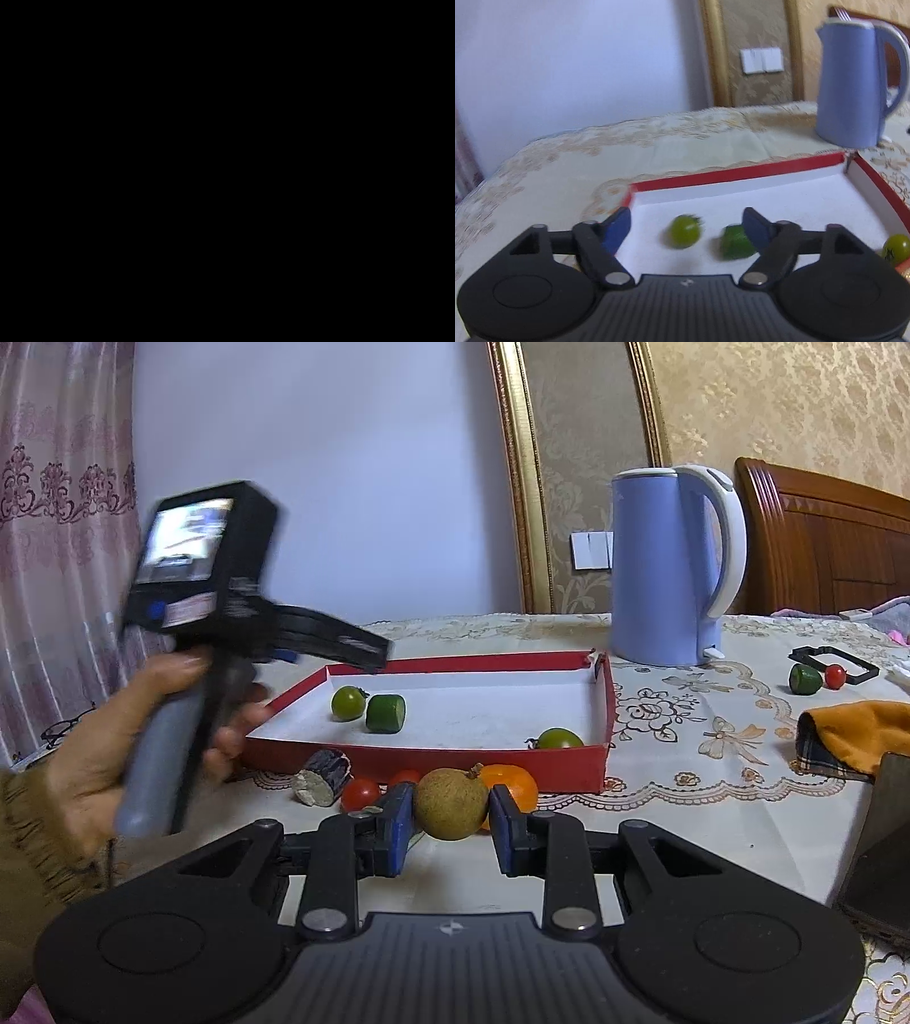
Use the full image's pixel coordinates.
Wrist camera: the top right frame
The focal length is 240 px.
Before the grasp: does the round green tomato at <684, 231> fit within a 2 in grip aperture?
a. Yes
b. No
a.
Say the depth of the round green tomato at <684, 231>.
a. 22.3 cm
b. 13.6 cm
a.
